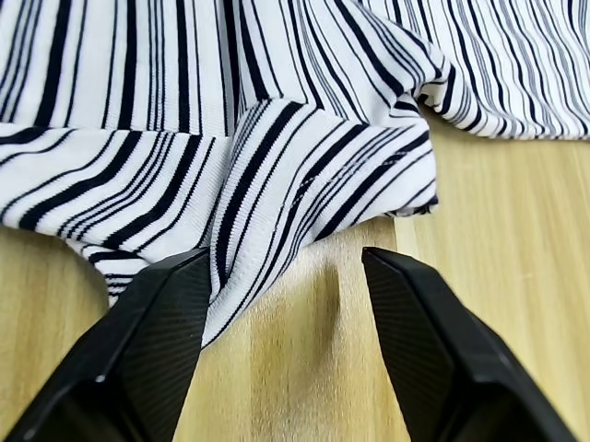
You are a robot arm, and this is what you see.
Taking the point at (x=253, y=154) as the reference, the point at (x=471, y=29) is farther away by 0.063 m.
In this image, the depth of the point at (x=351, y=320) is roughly 0.116 m.
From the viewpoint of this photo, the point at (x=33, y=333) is 0.093 m away.
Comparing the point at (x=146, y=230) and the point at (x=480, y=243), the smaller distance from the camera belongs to the point at (x=146, y=230).
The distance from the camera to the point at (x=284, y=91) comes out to 0.113 m.
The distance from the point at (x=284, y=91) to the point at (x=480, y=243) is 0.122 m.
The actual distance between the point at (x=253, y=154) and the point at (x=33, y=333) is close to 0.096 m.
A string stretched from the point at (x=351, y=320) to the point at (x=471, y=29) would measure 0.185 m.
